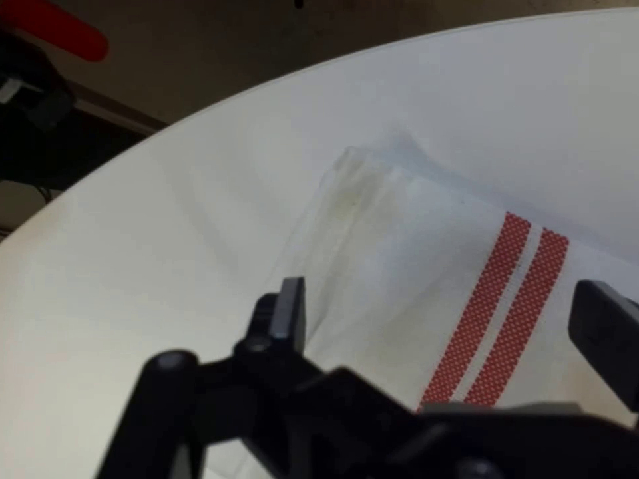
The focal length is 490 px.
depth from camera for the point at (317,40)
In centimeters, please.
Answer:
From where the picture was taken, the point at (317,40) is about 103.0 centimeters away.
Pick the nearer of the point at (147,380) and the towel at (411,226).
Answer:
Between the point at (147,380) and the towel at (411,226), the one that comes first in depth is the point at (147,380).
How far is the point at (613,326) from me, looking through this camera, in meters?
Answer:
The depth of the point at (613,326) is 0.134 meters.
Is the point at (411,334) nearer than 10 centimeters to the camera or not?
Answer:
no
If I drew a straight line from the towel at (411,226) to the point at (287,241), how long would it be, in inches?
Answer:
Between the towel at (411,226) and the point at (287,241), the distance is 2.2 inches.
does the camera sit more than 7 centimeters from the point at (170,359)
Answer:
yes
